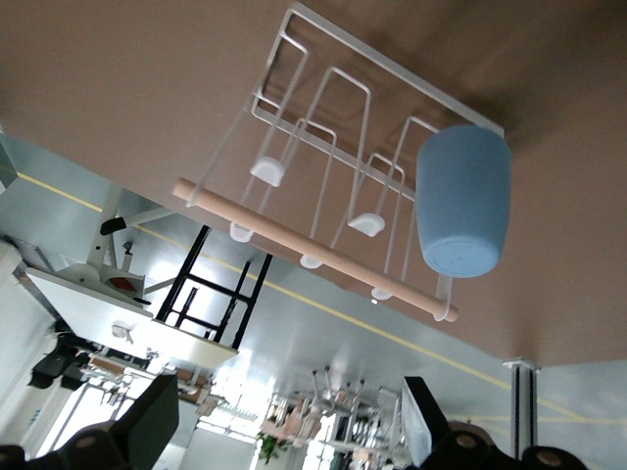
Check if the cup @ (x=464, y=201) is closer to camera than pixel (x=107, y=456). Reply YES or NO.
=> NO
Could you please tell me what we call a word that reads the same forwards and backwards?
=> A palindrome
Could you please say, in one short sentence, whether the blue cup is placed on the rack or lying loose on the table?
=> The blue cup is placed on the rack.
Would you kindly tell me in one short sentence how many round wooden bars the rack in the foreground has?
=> The rack has one round wooden bar.
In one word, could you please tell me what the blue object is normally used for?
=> Drinking
